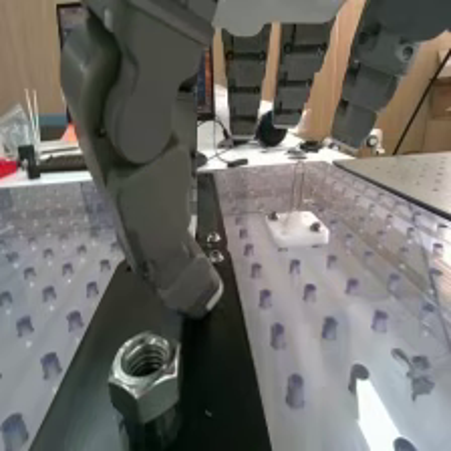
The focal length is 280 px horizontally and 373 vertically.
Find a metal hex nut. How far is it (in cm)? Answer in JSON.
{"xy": [143, 383], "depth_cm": 7.0}
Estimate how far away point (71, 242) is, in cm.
21.6
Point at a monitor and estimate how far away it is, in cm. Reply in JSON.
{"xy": [69, 17], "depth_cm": 93.7}
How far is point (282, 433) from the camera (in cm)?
8.6
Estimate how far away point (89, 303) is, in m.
0.15
